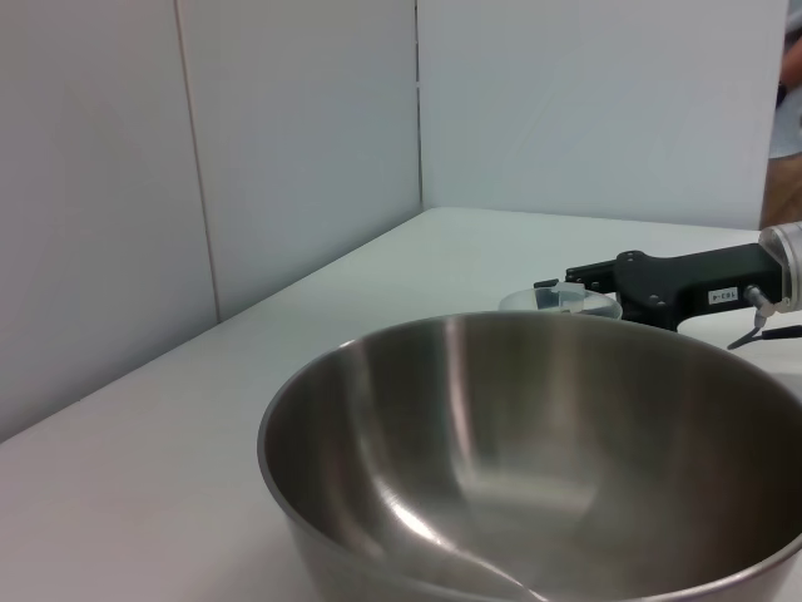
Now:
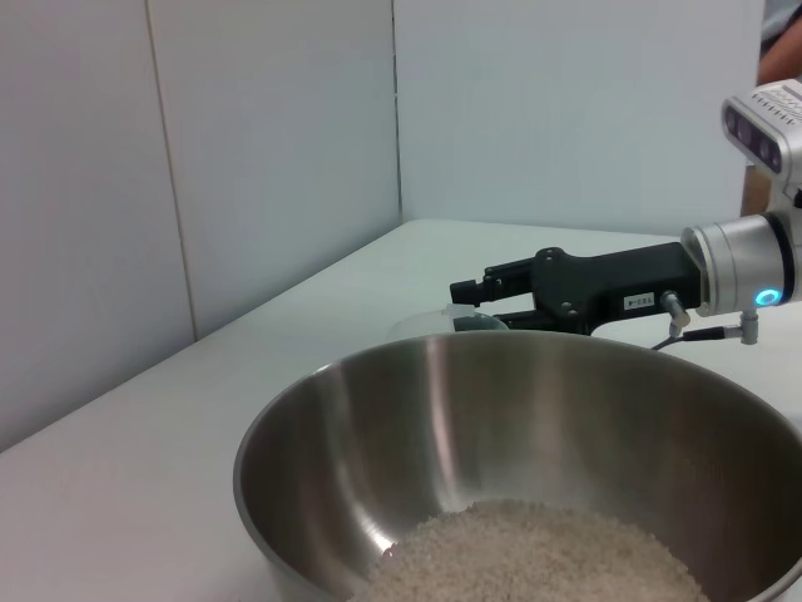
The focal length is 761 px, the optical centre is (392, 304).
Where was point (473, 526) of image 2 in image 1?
[488, 500]
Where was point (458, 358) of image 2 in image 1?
[476, 337]
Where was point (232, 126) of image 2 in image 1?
[258, 112]
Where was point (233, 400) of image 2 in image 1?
[257, 379]
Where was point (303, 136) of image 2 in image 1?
[327, 123]
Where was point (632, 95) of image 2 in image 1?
[654, 85]
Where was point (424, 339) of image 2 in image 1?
[443, 318]
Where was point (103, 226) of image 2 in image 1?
[133, 208]
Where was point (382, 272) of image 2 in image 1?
[403, 259]
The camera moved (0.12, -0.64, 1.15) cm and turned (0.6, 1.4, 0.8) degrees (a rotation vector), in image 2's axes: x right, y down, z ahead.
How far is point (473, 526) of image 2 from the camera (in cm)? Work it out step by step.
Match in image 1: (488, 500)
Lens distortion: small
Corrected for the turn = (488, 500) rotated by (-0.6, -1.4, -0.8) degrees = (472, 507)
Disparity in y = 507 - 526 = -19 px
Pixels from centre = 507 - 304 = 203 px
Depth = (focal length * move down - pixels from centre * move ahead) / disparity = (761 * (-0.64) - 203 * 1.15) / (-19) = (-487.04 - 233.45) / (-19) = -720.49 / (-19) = 37.9 cm
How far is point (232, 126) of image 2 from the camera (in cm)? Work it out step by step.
Match in image 1: (258, 112)
Lens distortion: small
Corrected for the turn = (258, 112) rotated by (-0.6, -1.4, -0.8) degrees = (236, 122)
Disparity in x = 236 - 232 = 4 px, too small to triangulate
Estimated depth ≈ 66.4 cm
